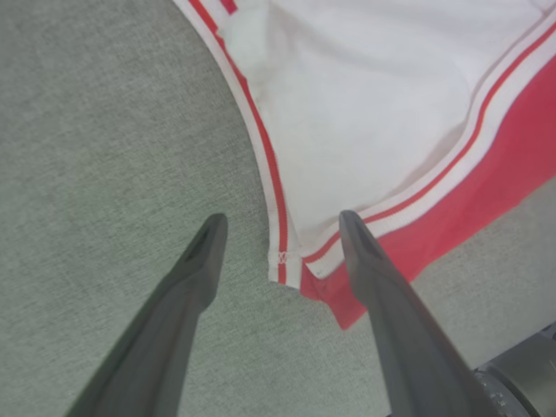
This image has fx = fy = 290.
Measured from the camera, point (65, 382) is 15 cm away.
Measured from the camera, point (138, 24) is 12 cm away.
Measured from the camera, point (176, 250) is 14 cm away.
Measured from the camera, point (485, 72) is 13 cm away.
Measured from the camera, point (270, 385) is 16 cm away.
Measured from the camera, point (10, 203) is 13 cm away.
